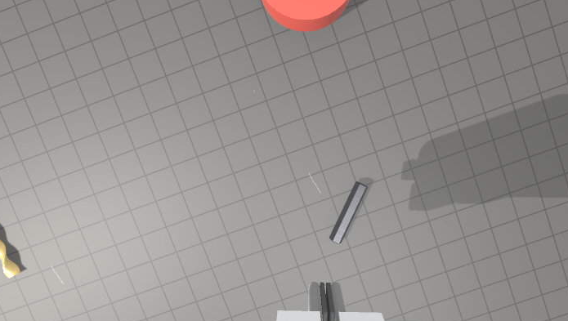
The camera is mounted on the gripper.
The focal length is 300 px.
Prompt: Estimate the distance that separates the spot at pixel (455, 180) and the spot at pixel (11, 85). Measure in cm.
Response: Roughly 27.8 cm

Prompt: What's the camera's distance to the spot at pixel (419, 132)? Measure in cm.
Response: Roughly 18.0 cm

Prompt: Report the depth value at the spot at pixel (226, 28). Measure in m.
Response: Roughly 0.180 m

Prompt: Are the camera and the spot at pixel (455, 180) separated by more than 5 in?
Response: Yes

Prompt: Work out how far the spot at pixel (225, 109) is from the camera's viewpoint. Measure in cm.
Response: Roughly 18.5 cm

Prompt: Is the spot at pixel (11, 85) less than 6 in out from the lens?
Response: No

